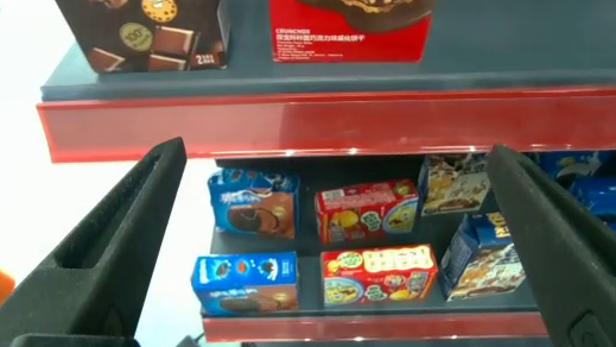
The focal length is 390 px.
Where along the depth axis is the red shelf lip near [354, 119], counting from the camera, in m? Roughly is fine. Digits only.
0.22
Give me the range from the camera to point [370, 112]. Answer in m. Roughly is fine. Digits only.
0.22
Along the viewing direction, how far away is point [277, 133], in m? Roughly is fine. Digits only.
0.22
I need the actual distance from point [277, 133] to the red shelf lip near [354, 119], not the on-screen one. Answer in m. Roughly is fine. Digits only.
0.04
Point [393, 214] — depth, in m? Roughly is fine. Digits only.
0.53
Depth reading at point [559, 254], in m? Roughly is fine. Digits only.
0.09
